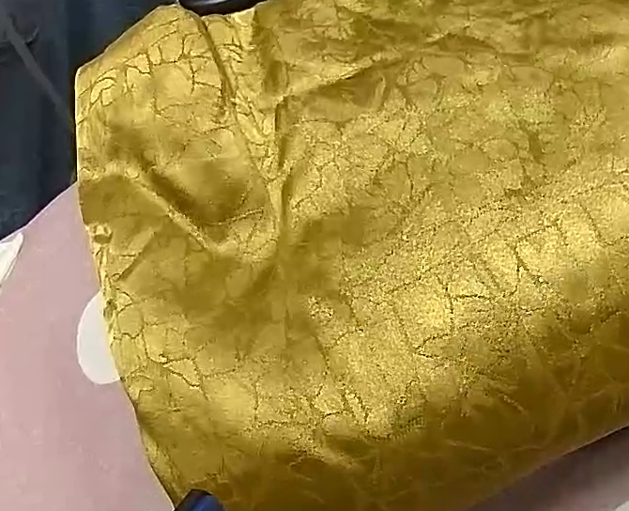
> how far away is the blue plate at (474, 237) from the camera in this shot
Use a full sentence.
The camera can't see the blue plate from here.
> I'm trying to figure out if the surface at (456, 14) or the surface at (544, 478) is closer to the camera. Which? Use a full sentence.
For the surface at (456, 14) versus the surface at (544, 478), closer to the camera is the surface at (456, 14).
